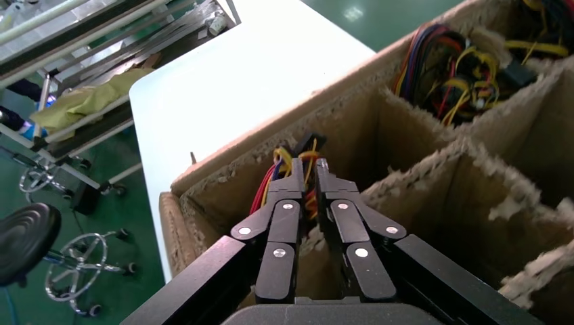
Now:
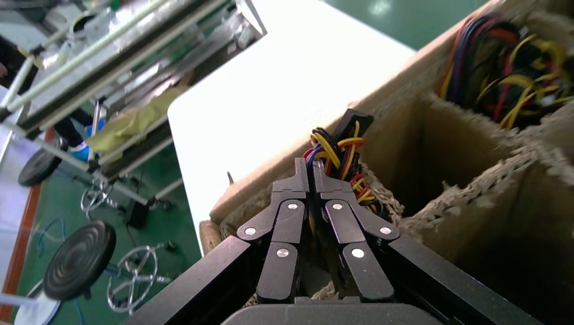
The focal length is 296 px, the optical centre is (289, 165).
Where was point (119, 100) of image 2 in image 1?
[74, 75]
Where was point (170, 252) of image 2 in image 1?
[121, 240]
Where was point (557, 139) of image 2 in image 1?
[484, 137]
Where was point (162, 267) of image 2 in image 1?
[111, 256]
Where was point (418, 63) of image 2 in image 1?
[378, 61]
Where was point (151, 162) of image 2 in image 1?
[106, 145]
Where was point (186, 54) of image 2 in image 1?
[153, 34]
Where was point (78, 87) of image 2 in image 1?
[26, 55]
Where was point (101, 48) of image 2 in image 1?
[57, 15]
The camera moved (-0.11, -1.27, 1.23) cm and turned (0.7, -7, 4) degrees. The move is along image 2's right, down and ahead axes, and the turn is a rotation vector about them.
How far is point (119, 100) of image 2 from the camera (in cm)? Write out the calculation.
Same point in image 1: (74, 75)
Lens distortion: small
With the camera's turn undone = (74, 75) rotated by (-0.7, 7, -4) degrees = (121, 98)
Parallax in x = 121 − 119 = 2 px, too small to triangulate
Depth by eye ≈ 184.7 cm
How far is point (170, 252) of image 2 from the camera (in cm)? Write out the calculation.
Same point in image 1: (121, 240)
Lens distortion: small
With the camera's turn undone = (121, 240) rotated by (-0.7, 7, -4) degrees = (171, 249)
Parallax in y = 249 − 252 = -3 px, too small to triangulate
Depth by eye ≈ 157.3 cm
